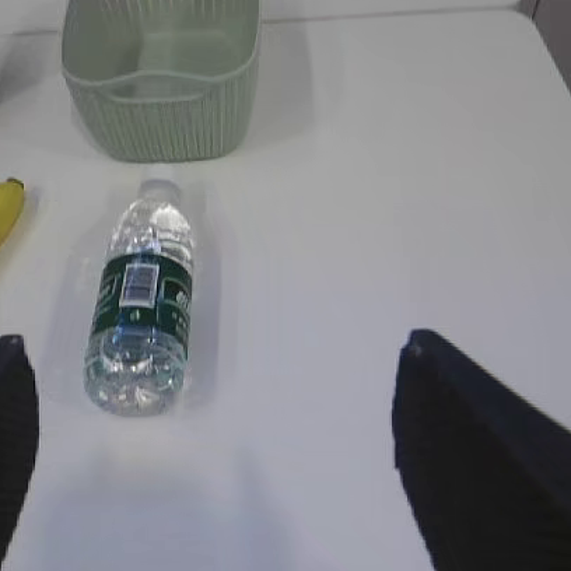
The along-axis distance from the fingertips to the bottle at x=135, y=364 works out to 21.9 cm.
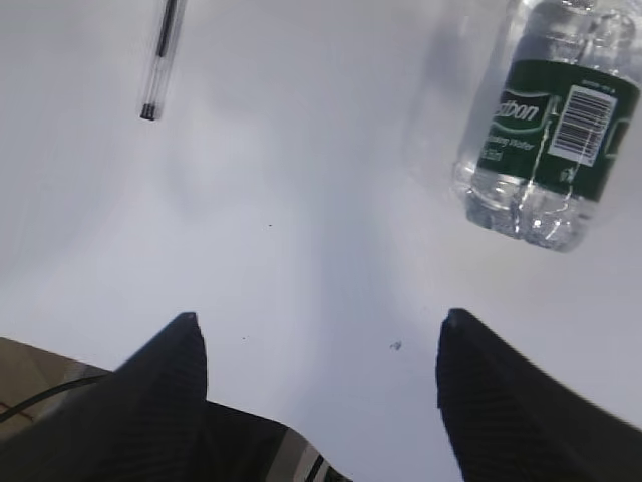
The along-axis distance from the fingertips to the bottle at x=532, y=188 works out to 11.0 cm.
